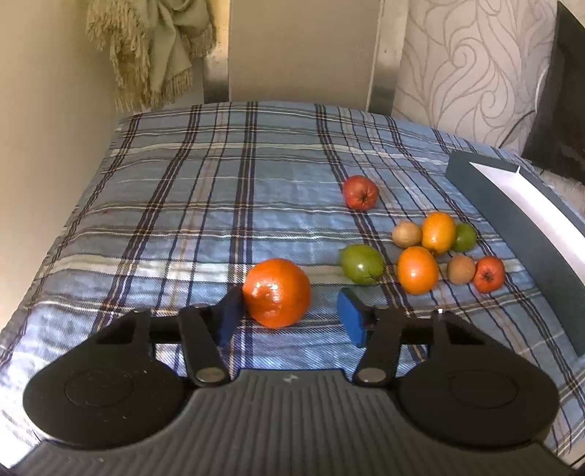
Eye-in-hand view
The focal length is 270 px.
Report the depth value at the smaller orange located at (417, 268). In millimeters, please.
170
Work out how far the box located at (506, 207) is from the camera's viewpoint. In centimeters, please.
22
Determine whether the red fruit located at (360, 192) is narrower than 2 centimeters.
no
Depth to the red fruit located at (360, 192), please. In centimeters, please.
24
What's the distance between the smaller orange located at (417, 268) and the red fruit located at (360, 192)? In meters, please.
0.10
